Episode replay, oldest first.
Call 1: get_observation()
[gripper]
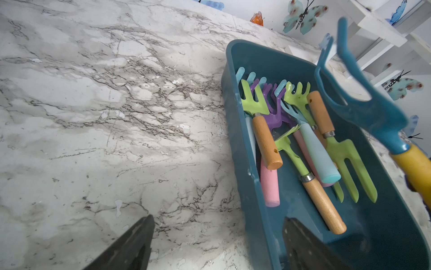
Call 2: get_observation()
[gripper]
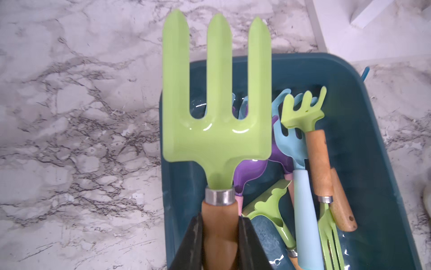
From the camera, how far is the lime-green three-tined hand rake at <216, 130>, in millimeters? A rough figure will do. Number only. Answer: 86
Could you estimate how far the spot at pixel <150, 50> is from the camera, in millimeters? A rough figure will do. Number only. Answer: 245
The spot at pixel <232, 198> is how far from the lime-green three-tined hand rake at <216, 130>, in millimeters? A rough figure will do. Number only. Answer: 35
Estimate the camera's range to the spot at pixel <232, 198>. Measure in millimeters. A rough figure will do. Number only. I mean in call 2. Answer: 81
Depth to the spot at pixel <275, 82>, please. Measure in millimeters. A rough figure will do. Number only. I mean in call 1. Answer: 334
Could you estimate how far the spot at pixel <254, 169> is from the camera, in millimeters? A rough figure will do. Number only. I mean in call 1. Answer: 152
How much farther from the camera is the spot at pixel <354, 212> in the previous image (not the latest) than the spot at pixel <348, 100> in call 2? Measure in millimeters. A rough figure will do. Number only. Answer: 59
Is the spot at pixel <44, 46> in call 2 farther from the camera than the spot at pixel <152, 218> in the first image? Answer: Yes.
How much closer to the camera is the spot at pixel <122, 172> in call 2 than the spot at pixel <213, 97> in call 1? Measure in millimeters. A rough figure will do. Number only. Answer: 66
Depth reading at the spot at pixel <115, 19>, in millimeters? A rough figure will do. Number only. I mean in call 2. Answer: 249
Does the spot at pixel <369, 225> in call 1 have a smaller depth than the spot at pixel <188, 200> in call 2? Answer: No.
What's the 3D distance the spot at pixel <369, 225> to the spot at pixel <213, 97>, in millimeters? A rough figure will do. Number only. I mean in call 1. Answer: 325
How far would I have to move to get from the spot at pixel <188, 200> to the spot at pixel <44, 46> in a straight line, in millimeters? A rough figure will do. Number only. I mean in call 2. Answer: 309
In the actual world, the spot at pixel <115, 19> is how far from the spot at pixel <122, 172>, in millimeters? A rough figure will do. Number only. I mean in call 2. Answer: 235
